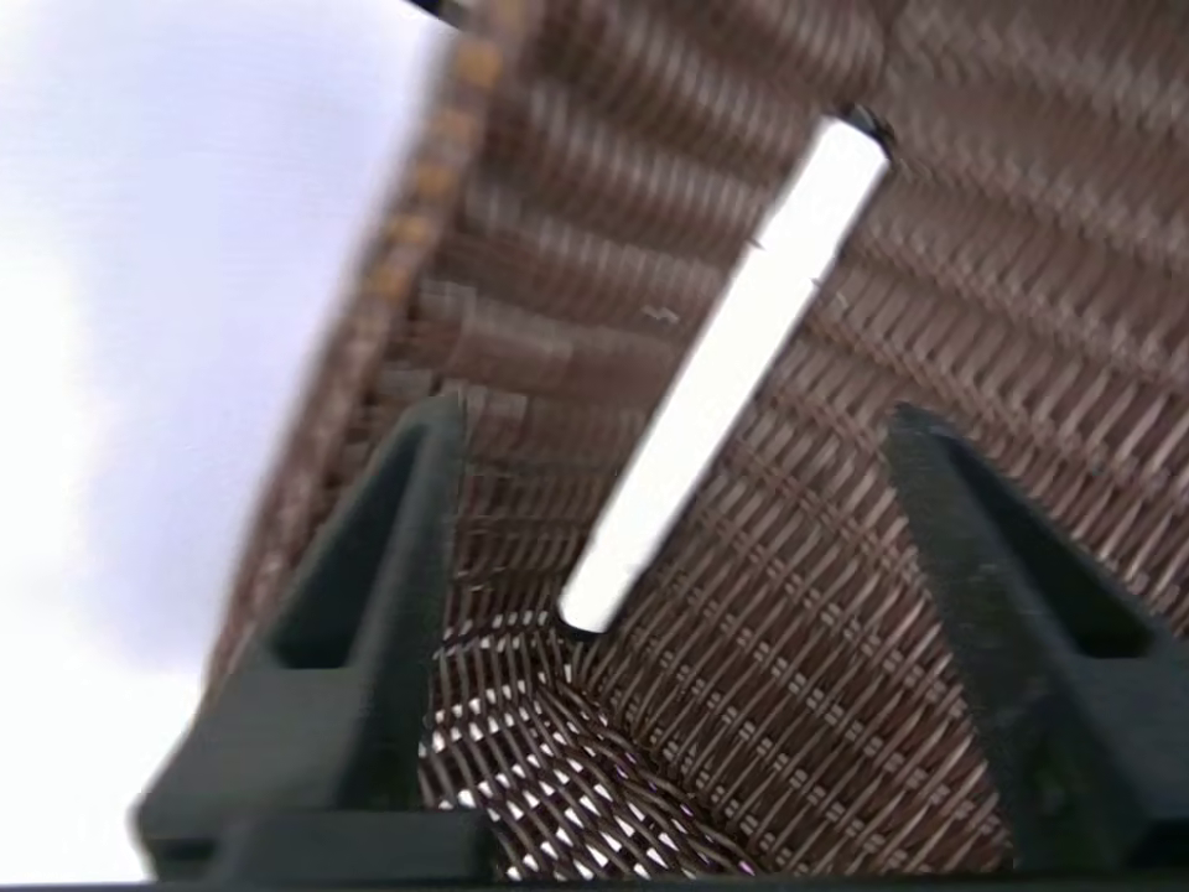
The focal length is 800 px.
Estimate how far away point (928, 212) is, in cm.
18.2
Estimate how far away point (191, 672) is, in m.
0.186
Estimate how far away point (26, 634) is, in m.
0.155
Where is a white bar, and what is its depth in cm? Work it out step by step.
Pixel: (721, 369)
Opposite edges: (573, 627), (871, 114)
Span in the image = sqrt((871 - 573)^2 + (627 - 114)^2) = 593 px
Physical span ≈ 15.4 cm
Distance = focal length * physical span / span in the image = 800 * 15.4 / 593 = 20.8 cm
